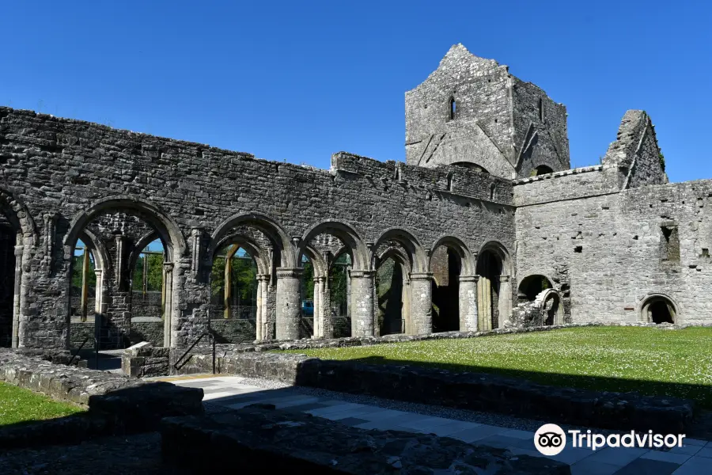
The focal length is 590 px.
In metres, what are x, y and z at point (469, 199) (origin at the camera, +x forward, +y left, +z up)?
(21.34, -4.08, 1.35)

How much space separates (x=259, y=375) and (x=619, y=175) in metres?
16.9

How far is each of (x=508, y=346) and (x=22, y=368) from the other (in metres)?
9.29

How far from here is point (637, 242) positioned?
2070 cm

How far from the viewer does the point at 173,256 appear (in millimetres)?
13891

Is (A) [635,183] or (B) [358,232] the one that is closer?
(B) [358,232]

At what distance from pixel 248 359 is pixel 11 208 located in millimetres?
5996

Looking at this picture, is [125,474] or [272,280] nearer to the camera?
[125,474]

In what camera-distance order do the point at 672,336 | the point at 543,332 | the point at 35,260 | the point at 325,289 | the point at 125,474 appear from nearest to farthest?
the point at 125,474 → the point at 35,260 → the point at 672,336 → the point at 543,332 → the point at 325,289

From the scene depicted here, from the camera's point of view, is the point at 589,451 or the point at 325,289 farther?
the point at 325,289

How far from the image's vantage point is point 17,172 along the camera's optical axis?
11844 mm

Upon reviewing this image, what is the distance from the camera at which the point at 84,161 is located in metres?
12.7

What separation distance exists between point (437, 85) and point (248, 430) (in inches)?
1021

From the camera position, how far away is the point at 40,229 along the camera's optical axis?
11938mm

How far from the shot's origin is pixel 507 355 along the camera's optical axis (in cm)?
1083

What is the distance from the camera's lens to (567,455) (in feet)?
15.1

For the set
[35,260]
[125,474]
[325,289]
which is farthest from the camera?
[325,289]

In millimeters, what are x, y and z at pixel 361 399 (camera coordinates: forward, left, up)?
(7383, -74, -2010)

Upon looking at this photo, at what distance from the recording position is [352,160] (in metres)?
17.7

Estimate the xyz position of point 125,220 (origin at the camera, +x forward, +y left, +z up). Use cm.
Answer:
(1961, 761, 56)

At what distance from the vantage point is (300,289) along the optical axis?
16172 mm

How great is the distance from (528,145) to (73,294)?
2403 cm

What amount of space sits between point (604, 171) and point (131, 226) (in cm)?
1675
